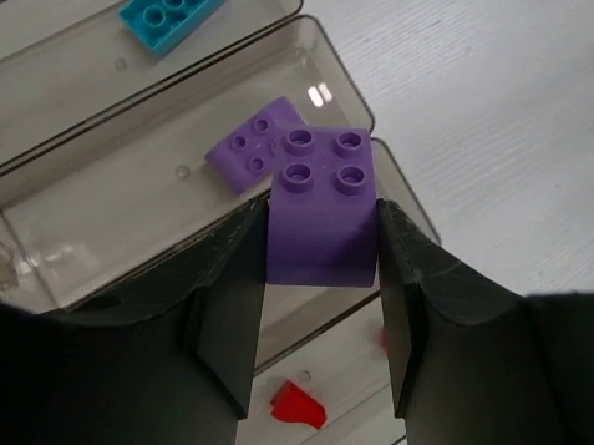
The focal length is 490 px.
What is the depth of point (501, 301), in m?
0.073
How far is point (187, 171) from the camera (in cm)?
31.7
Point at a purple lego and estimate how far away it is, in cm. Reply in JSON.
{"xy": [324, 227], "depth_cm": 14.0}
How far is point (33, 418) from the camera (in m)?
0.041
